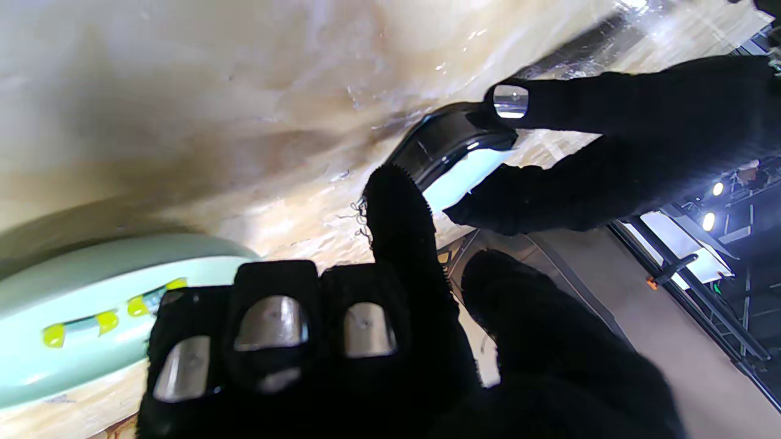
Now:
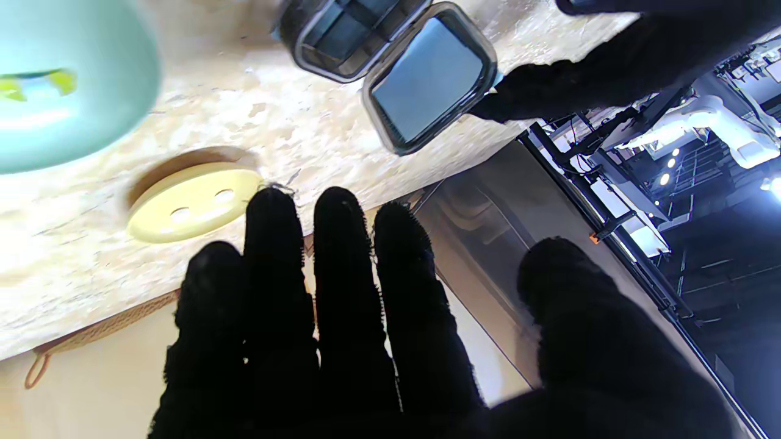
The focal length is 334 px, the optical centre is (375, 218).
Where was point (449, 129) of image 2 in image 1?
hidden
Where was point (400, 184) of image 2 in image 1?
[444, 241]
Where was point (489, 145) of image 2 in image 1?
hidden
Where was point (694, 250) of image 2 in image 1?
[760, 268]
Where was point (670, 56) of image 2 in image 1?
moved
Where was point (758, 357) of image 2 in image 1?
out of view
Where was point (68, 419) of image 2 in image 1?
out of view
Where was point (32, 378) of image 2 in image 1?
out of view
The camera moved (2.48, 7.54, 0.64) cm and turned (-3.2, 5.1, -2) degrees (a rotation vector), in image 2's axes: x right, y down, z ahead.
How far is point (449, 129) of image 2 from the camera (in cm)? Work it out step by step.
In image 1: hidden, so can't triangulate
Estimated depth: about 48.0 cm
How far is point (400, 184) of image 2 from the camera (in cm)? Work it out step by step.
In image 1: (444, 241)
Lens distortion: small
With the camera's turn undone = (444, 241) rotated by (3.2, -5.1, 2) degrees = (413, 224)
Parallax in y = 224 - 184 = 40 px
Pixels from centre = 224 - 218 = 6 px
Depth = (focal length * move down - pixels from centre * move ahead) / parallax = (334 * 7.54 - 6 * 0.64) / 40 = (2518.36 - 3.84) / 40 = 2514.52 / 40 = 62.9 cm
